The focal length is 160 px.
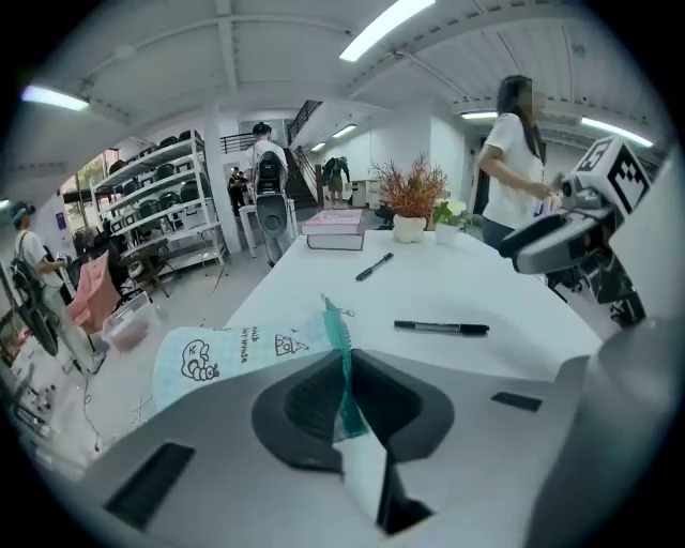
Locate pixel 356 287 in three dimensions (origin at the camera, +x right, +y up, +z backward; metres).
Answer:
(0.025, -0.026, -0.298)

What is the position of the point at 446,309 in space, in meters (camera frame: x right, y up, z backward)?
(0.165, -0.059, -0.229)

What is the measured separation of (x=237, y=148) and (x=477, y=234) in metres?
8.117

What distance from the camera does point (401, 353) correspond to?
0.172m

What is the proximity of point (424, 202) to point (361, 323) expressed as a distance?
0.389m

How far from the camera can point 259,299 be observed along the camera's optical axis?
0.274 metres

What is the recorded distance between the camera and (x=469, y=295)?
25.3 cm

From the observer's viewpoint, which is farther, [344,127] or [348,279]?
[344,127]

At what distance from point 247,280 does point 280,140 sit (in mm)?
6211

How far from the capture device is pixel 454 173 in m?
2.838

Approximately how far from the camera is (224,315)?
126.3 centimetres

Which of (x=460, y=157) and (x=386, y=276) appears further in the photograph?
(x=460, y=157)

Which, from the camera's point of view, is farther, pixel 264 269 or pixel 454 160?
pixel 454 160

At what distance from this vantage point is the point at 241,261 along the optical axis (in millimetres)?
2188

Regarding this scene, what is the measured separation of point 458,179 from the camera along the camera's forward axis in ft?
9.737

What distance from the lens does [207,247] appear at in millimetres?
2229

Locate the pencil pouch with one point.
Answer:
(230, 354)

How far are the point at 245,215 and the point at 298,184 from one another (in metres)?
3.686
